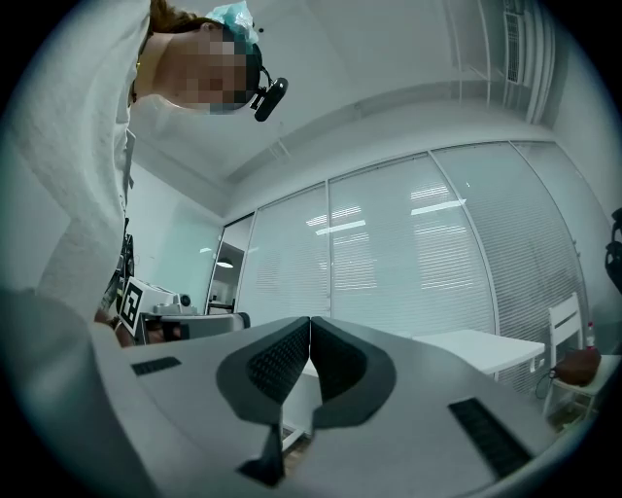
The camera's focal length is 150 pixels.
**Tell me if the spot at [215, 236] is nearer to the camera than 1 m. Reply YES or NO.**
NO

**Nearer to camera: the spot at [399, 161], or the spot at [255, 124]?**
the spot at [399, 161]

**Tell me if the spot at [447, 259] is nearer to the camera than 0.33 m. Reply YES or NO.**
NO

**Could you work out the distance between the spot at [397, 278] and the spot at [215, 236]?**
approx. 2.52 m

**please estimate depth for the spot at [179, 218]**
approx. 1.71 m

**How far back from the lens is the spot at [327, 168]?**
approx. 1.59 m

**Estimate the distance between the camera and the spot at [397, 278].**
approx. 0.87 m

